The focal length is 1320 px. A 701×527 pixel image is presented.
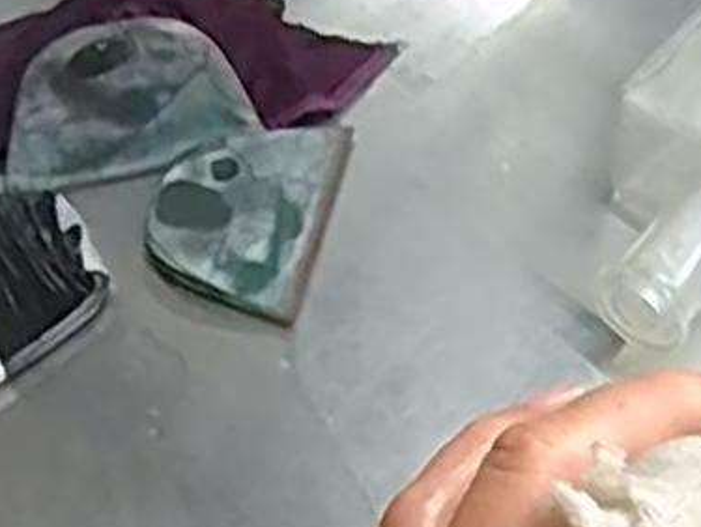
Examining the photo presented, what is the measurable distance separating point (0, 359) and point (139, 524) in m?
0.075

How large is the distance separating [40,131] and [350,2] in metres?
0.133

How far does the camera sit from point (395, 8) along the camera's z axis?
51.9 centimetres

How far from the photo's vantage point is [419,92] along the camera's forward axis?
488mm

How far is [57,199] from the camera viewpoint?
460 millimetres

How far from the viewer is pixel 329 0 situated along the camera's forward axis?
529mm

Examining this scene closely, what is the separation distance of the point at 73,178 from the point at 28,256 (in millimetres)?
39

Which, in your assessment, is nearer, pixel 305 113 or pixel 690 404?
pixel 690 404

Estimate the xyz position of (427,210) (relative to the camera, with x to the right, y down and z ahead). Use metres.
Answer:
(0.026, -0.018, 0.451)

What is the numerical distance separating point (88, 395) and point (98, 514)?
0.143 ft

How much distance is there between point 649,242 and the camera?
38.4cm

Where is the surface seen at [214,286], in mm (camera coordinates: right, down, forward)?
(-43, 7, 428)

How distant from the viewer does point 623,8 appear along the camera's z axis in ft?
1.651

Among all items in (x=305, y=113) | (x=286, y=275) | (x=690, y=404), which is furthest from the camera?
(x=305, y=113)

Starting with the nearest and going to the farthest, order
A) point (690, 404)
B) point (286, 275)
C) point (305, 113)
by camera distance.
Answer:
1. point (690, 404)
2. point (286, 275)
3. point (305, 113)

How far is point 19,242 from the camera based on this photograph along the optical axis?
45.0cm

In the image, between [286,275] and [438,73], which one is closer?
[286,275]

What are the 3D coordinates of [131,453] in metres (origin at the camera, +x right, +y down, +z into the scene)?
(-0.065, 0.056, 0.402)

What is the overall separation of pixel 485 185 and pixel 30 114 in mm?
160

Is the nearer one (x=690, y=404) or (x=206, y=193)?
(x=690, y=404)

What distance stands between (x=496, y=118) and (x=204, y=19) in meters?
0.114

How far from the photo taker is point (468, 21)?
50.8 centimetres

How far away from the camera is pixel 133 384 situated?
0.418 m
